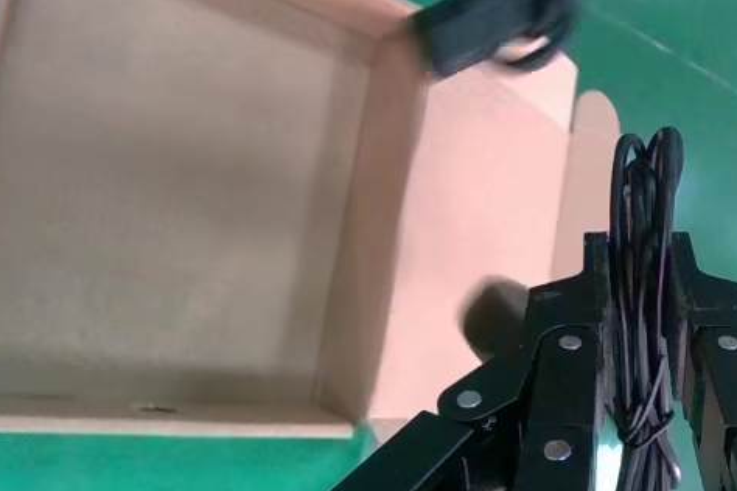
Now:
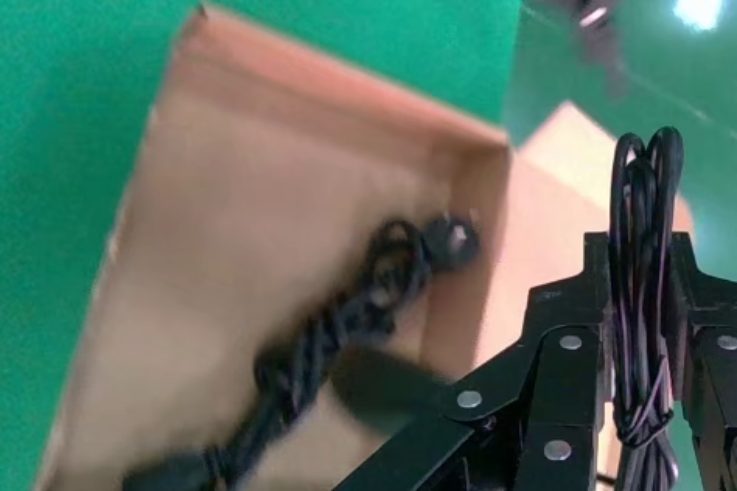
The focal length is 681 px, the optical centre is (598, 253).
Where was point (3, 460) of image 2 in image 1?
out of view
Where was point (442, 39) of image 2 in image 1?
out of view
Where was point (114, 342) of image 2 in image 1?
out of view
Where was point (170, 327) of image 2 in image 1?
[59, 206]
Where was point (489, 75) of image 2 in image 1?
out of view
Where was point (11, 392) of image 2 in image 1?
out of view
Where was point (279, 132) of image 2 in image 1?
[173, 2]
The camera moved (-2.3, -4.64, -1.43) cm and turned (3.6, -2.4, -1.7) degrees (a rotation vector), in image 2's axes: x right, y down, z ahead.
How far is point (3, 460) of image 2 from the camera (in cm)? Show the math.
Same point in image 1: out of view, so can't triangulate
Depth ≈ 29.8 cm
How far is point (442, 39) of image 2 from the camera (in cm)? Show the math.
Same point in image 1: out of view, so can't triangulate
Depth ≈ 46.3 cm
